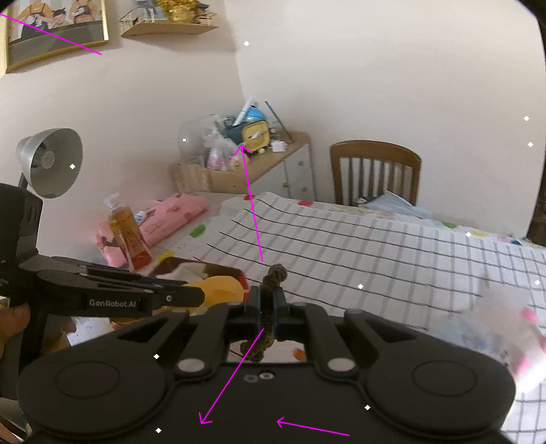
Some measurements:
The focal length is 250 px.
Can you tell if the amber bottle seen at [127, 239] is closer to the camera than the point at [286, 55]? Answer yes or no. yes
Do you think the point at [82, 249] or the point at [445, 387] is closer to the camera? the point at [445, 387]
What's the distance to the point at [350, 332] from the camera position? about 3.1 inches
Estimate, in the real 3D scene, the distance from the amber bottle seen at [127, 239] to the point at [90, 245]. about 13.1 inches
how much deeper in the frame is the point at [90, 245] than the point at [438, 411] about 26.5 inches
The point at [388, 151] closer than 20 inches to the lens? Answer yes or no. no
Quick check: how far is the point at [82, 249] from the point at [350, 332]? about 34.9 inches
